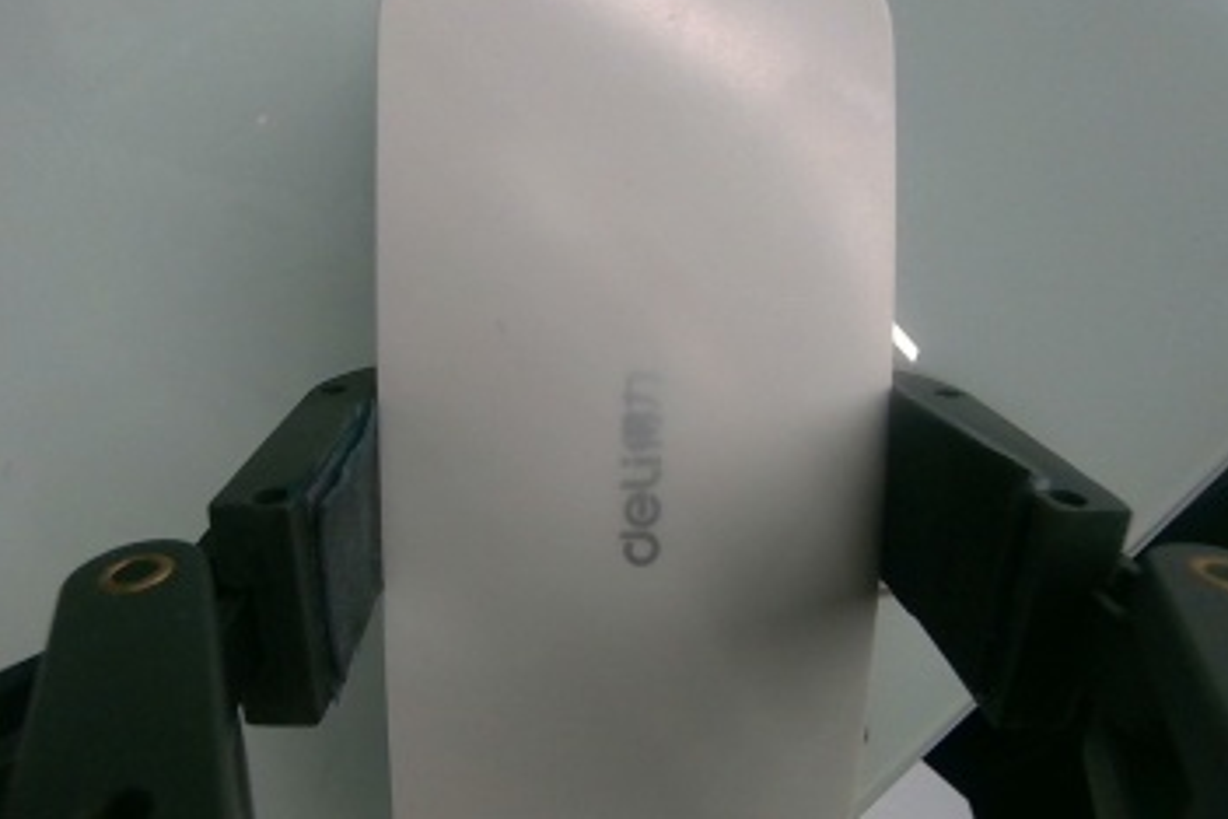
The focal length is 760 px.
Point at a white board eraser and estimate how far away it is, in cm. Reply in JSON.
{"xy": [638, 124], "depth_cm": 8.7}
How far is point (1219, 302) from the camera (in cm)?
12.4
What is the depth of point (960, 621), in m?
0.08
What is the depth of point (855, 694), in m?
0.09
